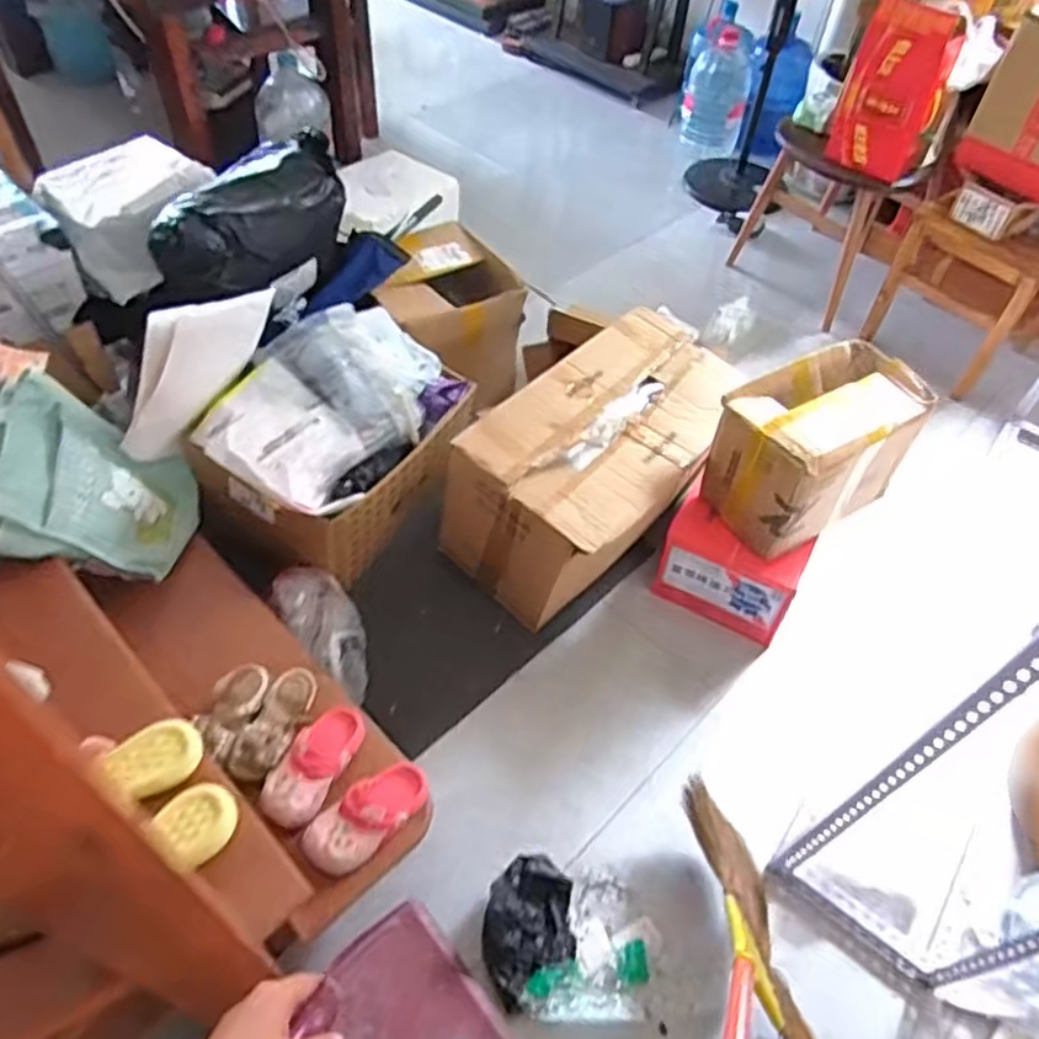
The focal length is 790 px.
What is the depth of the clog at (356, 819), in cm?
121.8
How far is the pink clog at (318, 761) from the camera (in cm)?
126.2
